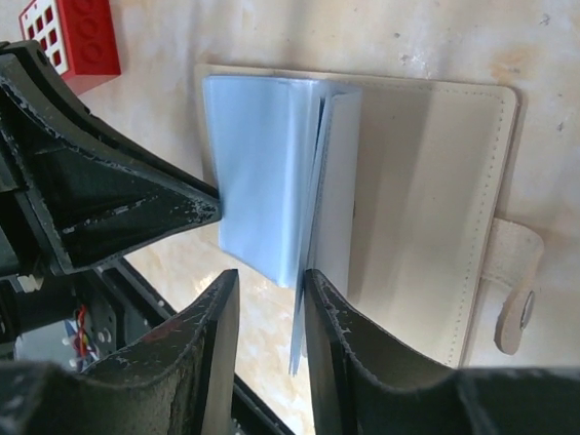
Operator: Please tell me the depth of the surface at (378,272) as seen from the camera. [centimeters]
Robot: Approx. 18.3cm
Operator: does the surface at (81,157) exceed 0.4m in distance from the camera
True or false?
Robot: False
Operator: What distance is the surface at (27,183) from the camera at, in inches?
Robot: Approx. 7.4in
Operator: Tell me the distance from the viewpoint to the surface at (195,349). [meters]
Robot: Approx. 0.081m
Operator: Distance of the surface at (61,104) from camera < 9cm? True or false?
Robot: False
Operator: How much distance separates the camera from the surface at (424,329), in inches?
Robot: Approx. 6.8in
